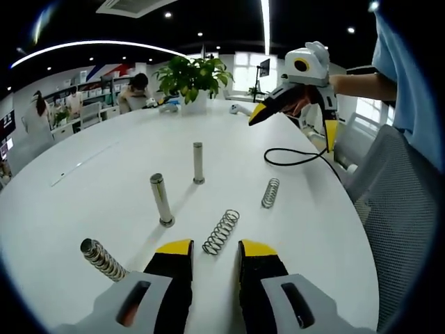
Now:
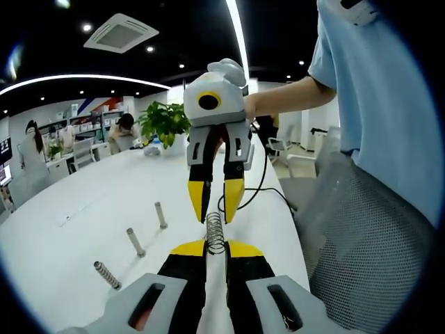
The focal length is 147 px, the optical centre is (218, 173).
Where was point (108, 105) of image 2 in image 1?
[118, 71]
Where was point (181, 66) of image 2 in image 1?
[200, 34]
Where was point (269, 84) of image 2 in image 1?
hidden
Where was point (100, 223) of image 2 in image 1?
[102, 177]
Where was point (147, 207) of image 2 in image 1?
[169, 157]
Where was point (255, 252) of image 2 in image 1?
on the gripper
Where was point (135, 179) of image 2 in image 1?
[151, 131]
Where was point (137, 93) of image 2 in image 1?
[150, 60]
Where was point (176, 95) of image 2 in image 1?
hidden
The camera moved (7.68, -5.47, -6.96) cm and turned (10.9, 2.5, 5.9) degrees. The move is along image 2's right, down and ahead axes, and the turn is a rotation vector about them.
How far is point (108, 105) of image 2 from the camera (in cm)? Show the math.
Same point in image 1: (118, 71)
Lens distortion: too large to triangulate
Depth by eye ≈ 415.7 cm
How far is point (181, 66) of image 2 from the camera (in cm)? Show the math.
Same point in image 1: (200, 34)
Lens distortion: too large to triangulate
Depth by eye ≈ 369.5 cm
